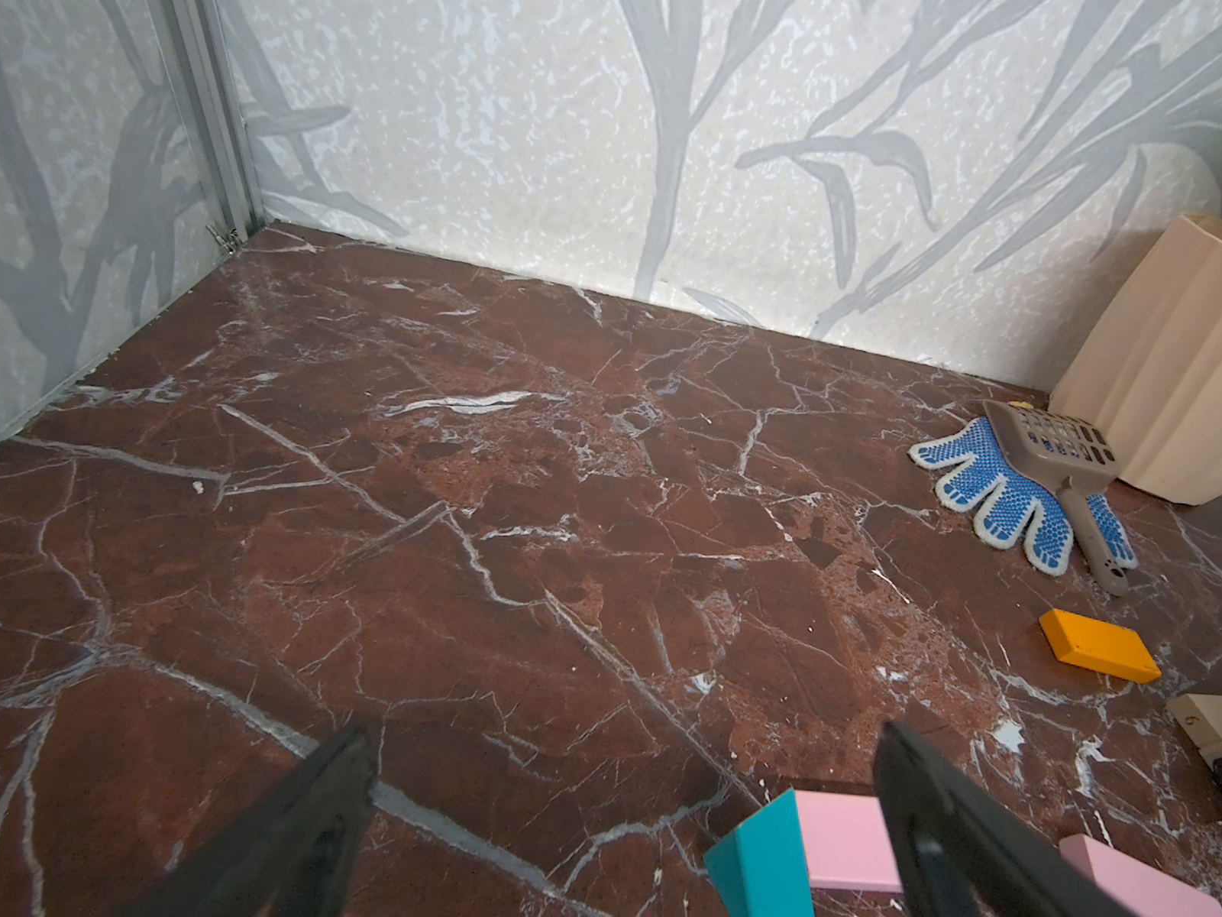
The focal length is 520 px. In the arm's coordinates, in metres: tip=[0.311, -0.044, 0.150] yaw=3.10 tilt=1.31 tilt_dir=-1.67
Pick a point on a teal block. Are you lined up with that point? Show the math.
Teal block: at (757, 861)
Going straight down, the gripper lands at: (536, 910)
Gap right in the picture ≈ 0.077 m
Gap up in the picture ≈ 0.010 m
Picture right, in the arm's axes = (cos(yaw), sin(yaw)) = (cos(3.10), sin(3.10)) = (-0.999, 0.042)
Picture up, in the arm's axes = (-sin(yaw), cos(yaw)) = (-0.042, -0.999)
Move = gap right × picture right + gap up × picture up = 0.077 × (-0.999, 0.042) + 0.010 × (-0.042, -0.999) = (-0.077, -0.007) m
Target = tip + move = (0.311, -0.044) + (-0.077, -0.007) = (0.234, -0.051) m
Distance to move = √((-0.077)² + (-0.007)²) = 0.077 m
Lined up (within 0.02 m)? 0.077 ≥ 0.02, so no
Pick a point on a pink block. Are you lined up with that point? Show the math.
Pink block: at (1143, 886)
Going straight down, the gripper lands at: (536, 910)
Gap right in the picture ≈ 0.265 m
Gap up in the picture ≈ 0.010 m
Picture right, in the arm's axes = (cos(yaw), sin(yaw)) = (cos(3.10), sin(3.10)) = (-0.999, 0.042)
Picture up, in the arm's axes = (-sin(yaw), cos(yaw)) = (-0.042, -0.999)
Move = gap right × picture right + gap up × picture up = 0.265 × (-0.999, 0.042) + 0.010 × (-0.042, -0.999) = (-0.265, 0.001) m
Target = tip + move = (0.311, -0.044) + (-0.265, 0.001) = (0.046, -0.043) m
Distance to move = √((-0.265)² + 0.001²) = 0.265 m
Lined up (within 0.02 m)? 0.265 ≥ 0.02, so no
